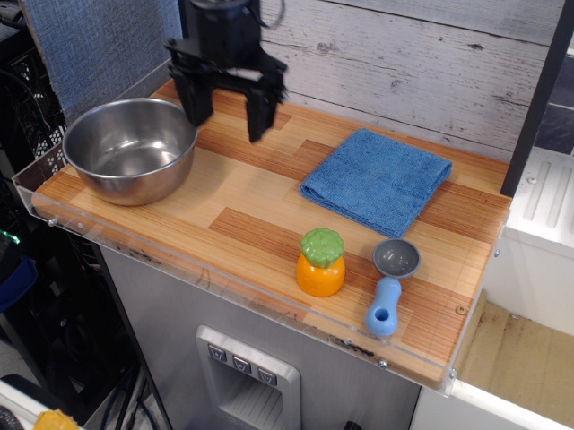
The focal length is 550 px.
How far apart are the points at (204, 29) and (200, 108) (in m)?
0.078
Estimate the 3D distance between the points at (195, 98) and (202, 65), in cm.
2.7
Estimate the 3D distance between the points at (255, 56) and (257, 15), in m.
0.032
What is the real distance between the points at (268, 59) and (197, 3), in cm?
6.5
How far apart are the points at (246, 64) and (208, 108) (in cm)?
7.8
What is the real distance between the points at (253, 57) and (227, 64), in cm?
2.1
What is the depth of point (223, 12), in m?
0.369
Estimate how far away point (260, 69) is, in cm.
39.5
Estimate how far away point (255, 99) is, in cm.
40.6
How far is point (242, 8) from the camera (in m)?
0.388
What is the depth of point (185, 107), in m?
0.445
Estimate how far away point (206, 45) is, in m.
0.398
